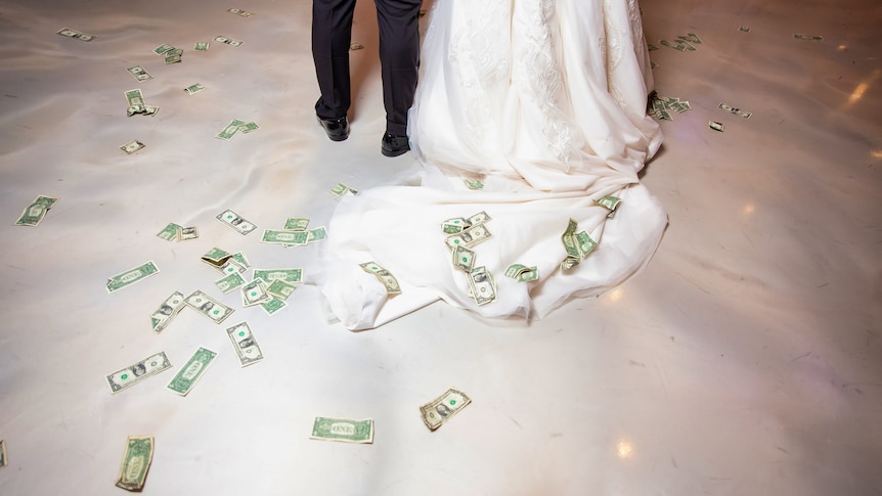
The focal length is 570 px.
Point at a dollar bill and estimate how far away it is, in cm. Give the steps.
Location: (138, 372)
Opposite edges: (107, 385), (168, 358)
Size in the image = √((168 - 107)² + (385 - 358)²) = 67 px
True size ≈ 14.9 cm
Depth = focal length · true size / size in the image = 570 · 14.9 / 67 = 126.8 cm
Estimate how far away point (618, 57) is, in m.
1.748
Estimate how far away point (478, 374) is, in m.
1.330
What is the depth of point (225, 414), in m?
1.234
